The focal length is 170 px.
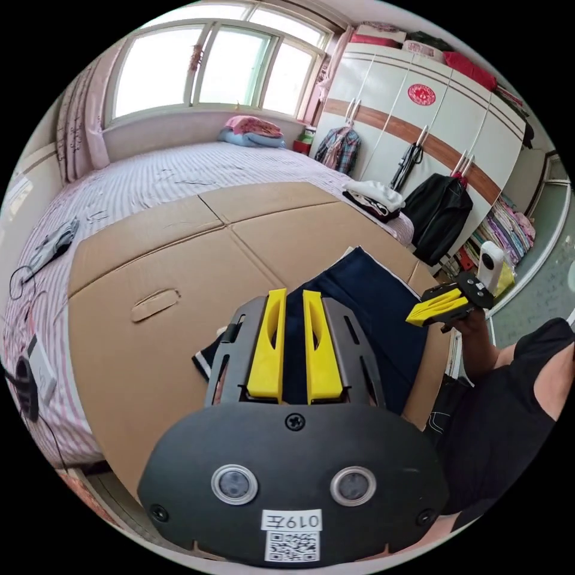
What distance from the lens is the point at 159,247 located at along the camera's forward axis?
1.878ft

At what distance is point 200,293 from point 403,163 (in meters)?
3.788

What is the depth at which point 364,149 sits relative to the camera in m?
2.598

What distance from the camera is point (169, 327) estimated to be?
419mm

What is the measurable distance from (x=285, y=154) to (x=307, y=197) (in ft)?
6.472

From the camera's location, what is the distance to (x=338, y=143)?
102.48 inches

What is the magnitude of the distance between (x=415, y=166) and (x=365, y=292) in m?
3.398

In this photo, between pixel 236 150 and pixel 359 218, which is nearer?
pixel 359 218

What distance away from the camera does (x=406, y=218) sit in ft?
5.902

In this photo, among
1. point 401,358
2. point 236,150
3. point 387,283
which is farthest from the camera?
point 236,150

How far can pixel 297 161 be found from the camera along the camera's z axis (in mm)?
2109

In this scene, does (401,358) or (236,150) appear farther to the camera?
(236,150)

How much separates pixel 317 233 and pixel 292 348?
0.664 meters

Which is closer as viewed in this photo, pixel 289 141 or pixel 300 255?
pixel 300 255

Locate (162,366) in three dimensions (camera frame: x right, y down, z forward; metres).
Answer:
(-0.353, 0.203, 0.350)

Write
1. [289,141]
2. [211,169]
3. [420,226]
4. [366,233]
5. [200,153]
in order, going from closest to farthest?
[366,233]
[211,169]
[200,153]
[420,226]
[289,141]

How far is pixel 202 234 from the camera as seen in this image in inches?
26.52

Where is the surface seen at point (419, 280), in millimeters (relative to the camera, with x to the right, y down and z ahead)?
(817, -70, 893)

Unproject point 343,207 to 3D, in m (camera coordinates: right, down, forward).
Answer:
(0.421, -0.685, 1.239)

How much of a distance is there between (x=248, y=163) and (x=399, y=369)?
7.441ft

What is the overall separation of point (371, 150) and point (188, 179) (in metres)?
3.512

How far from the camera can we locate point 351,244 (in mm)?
912

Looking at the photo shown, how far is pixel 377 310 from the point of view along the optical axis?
24.11 inches
